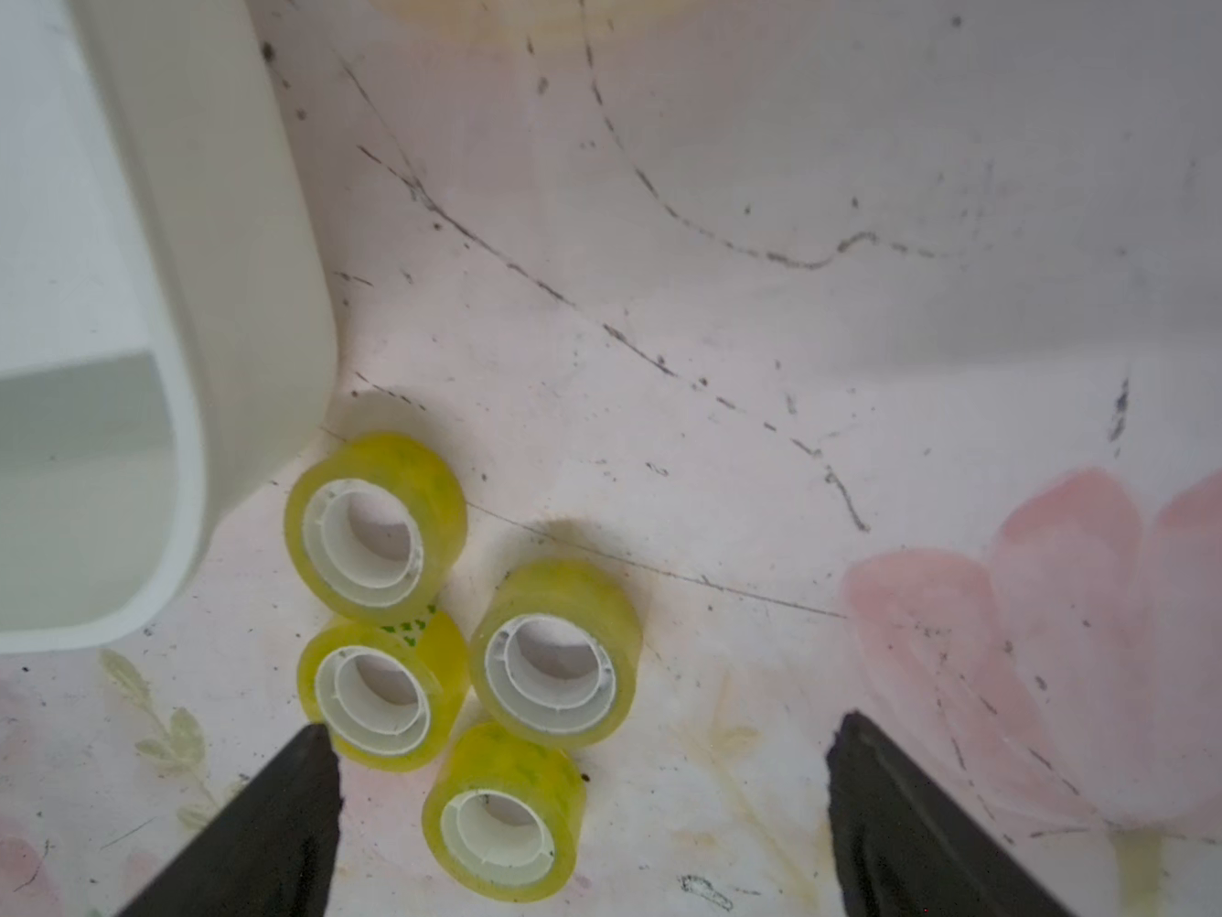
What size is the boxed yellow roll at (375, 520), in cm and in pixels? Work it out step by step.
Physical size: about 5.0 cm
Edge pixels: (336, 611), (411, 439)
Size in the image = sqrt((411 - 336)^2 + (611 - 439)^2) = 188 px
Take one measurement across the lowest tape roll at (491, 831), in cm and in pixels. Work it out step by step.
Physical size: about 4.5 cm
Edge pixels: (434, 787), (576, 845)
Size in the image = sqrt((576 - 434)^2 + (845 - 787)^2) = 153 px
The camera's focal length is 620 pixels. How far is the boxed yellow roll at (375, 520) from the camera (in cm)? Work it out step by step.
Distance = focal length * physical size / size in the image = 620 * 5.0 / 188 = 16.5 cm
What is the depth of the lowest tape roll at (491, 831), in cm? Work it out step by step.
Distance = focal length * physical size / size in the image = 620 * 4.5 / 153 = 18.2 cm
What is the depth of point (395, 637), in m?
0.171
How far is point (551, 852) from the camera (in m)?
0.184
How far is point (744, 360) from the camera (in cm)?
14.8
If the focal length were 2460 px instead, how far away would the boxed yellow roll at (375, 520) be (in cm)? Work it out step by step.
Distance = focal length * physical size / size in the image = 2460 * 5.0 / 188 = 65.4 cm
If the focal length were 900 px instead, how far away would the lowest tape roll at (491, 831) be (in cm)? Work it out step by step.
Distance = focal length * physical size / size in the image = 900 * 4.5 / 153 = 26.5 cm
